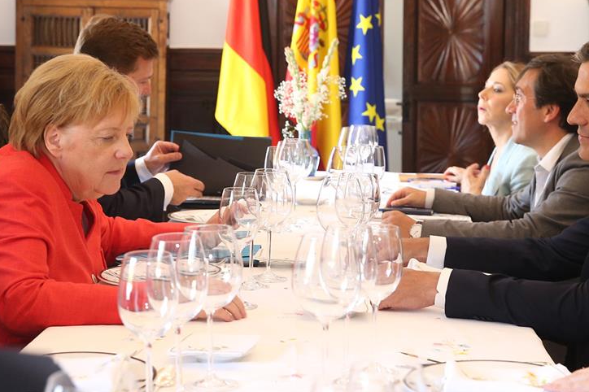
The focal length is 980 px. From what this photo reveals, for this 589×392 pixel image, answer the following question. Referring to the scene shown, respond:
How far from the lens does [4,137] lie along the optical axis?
282 centimetres

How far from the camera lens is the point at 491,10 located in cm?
668

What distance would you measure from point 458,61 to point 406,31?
0.43 m

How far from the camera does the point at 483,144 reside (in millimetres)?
6809

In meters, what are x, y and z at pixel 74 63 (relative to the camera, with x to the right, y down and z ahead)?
(-0.46, -0.28, 2.08)

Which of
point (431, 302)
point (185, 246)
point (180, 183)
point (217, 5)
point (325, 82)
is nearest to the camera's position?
point (185, 246)

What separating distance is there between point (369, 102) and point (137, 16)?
161 cm

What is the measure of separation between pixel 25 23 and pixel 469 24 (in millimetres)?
2983

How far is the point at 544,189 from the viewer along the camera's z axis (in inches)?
126

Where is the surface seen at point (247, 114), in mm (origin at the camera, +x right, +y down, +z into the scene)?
(-304, -534, 6402)

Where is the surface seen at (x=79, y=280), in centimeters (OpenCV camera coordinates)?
(-45, 18, 207)

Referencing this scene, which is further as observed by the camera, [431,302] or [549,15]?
[549,15]

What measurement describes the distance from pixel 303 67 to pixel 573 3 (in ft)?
6.52

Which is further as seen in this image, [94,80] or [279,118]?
[279,118]

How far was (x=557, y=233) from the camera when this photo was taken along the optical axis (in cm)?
301

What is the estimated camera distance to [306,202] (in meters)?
3.45

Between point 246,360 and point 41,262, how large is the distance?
1.69 ft

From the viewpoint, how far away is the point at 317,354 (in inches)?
64.0

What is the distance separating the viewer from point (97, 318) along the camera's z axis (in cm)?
181

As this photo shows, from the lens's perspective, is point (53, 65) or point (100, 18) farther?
point (100, 18)

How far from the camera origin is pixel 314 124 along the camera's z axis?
632cm

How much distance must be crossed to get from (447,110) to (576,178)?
12.9ft

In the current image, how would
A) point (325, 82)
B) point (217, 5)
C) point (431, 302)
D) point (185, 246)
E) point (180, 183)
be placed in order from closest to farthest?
point (185, 246) < point (431, 302) < point (180, 183) < point (325, 82) < point (217, 5)
